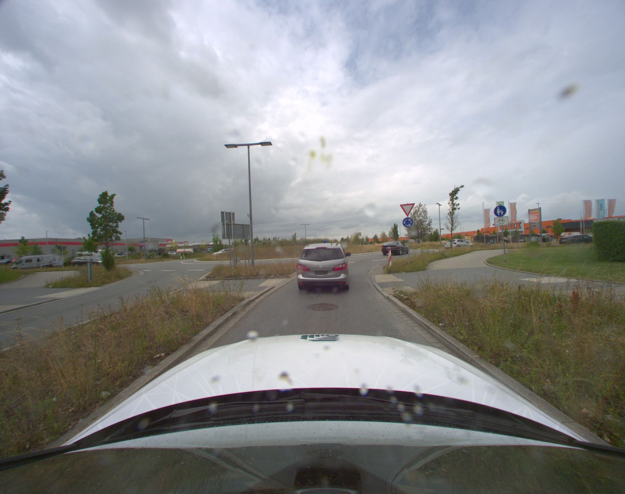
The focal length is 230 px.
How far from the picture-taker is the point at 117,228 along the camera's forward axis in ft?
60.0

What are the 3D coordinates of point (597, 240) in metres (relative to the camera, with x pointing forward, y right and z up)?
(10.26, 12.32, 0.23)

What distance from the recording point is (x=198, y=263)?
968 inches

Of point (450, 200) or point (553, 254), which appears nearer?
point (553, 254)

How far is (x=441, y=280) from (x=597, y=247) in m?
9.83

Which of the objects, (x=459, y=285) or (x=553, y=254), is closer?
(x=459, y=285)

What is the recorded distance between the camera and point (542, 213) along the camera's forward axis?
45423 millimetres

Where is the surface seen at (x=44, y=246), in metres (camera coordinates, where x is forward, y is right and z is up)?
(73.03, -85.23, -0.22)

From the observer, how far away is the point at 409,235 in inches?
2390

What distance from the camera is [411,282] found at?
8494 millimetres

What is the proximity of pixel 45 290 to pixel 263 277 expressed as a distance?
977 cm

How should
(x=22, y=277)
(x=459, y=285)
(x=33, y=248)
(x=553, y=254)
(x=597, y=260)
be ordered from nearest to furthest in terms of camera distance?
(x=459, y=285) < (x=597, y=260) < (x=553, y=254) < (x=22, y=277) < (x=33, y=248)

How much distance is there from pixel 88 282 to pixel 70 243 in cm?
9946

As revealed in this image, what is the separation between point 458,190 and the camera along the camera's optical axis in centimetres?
2105

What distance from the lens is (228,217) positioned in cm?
1349

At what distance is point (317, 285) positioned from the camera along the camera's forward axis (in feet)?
23.7

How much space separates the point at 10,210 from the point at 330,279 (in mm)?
18008

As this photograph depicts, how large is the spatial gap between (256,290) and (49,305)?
6.73 m

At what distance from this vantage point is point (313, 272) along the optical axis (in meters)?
7.26

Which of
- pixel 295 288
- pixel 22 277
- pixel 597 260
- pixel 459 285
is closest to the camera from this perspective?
pixel 459 285

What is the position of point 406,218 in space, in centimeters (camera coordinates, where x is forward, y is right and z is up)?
(1347, 515, 151)

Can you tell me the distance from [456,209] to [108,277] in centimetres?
2636

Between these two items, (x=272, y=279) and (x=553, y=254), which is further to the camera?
(x=553, y=254)
